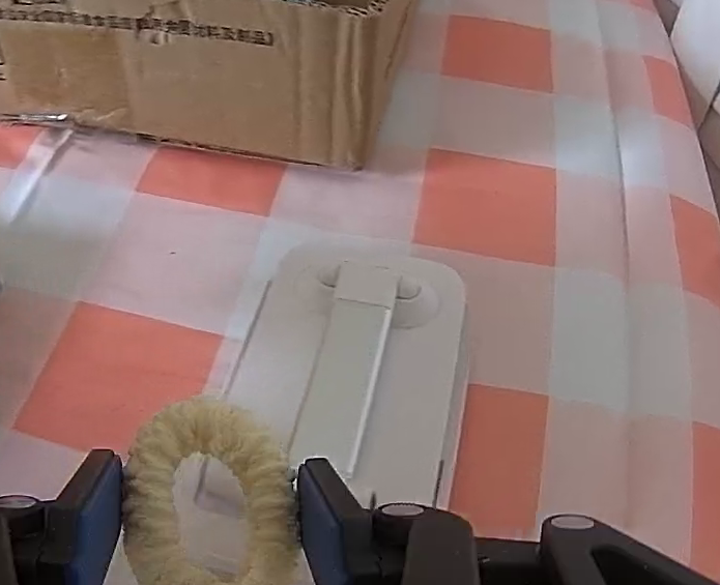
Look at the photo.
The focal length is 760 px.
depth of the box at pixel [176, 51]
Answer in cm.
27.4
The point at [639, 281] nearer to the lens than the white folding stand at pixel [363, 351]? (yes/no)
No.
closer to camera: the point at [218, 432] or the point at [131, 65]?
point at [218, 432]
